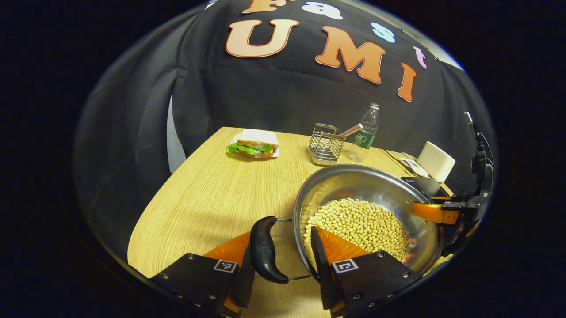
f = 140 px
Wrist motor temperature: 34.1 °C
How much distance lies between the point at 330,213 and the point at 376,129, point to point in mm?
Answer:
Best guess: 368 millimetres.
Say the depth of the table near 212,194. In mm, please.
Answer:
Estimated at 222 millimetres.
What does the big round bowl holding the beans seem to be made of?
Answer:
It seems to be made of shiny metal, probably stainless steel.
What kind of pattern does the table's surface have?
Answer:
A light wood grain
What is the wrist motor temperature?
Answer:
34.1 °C
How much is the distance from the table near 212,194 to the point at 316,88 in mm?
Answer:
Close to 623 millimetres.
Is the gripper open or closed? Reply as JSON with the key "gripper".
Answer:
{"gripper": "open"}
